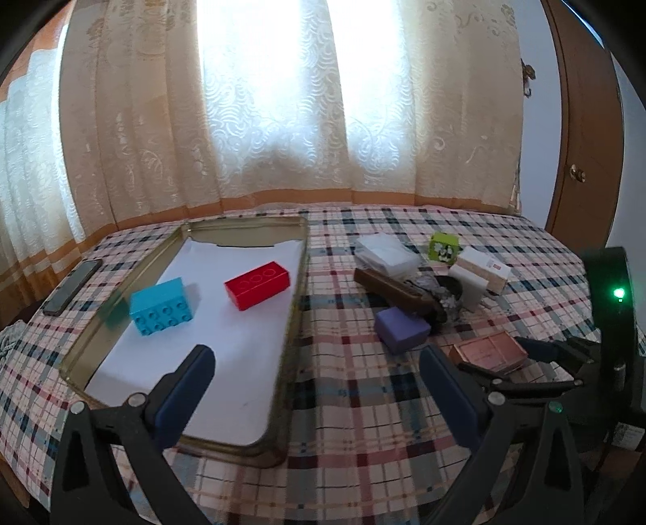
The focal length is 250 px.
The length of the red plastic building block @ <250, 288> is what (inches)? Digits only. 2.6
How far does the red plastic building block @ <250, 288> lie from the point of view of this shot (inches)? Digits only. 9.5
